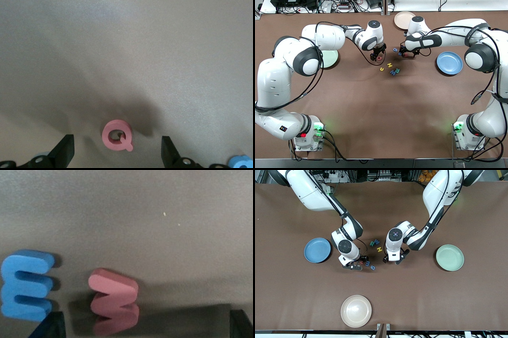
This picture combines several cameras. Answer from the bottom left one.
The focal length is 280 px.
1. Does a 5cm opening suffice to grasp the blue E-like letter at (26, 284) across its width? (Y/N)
Y
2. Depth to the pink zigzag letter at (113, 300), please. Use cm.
14.4cm
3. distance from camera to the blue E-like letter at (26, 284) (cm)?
14.2cm
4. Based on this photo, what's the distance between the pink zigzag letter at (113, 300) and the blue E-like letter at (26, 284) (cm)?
4.5cm
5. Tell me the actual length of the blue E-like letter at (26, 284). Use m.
0.038m
